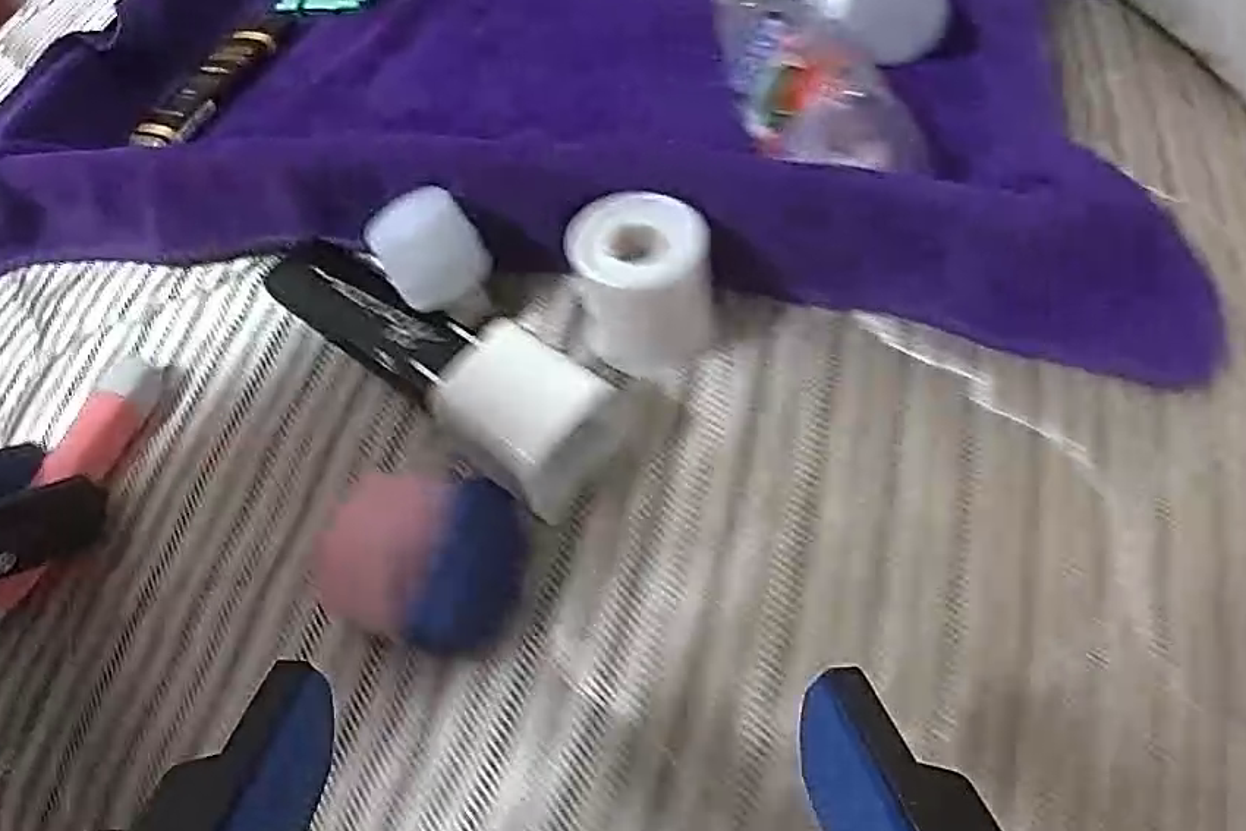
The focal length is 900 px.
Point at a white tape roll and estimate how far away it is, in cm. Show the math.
Location: (639, 248)
Edges: (631, 192), (653, 373)
Size in the image = √((653 − 631)² + (373 − 192)²) = 182 px
Actual size ≈ 4.1 cm
Distance = focal length × actual size / size in the image = 900 × 4.1 / 182 = 20.3 cm
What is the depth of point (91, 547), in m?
0.207
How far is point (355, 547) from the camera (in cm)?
17.8
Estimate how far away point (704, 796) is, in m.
0.155
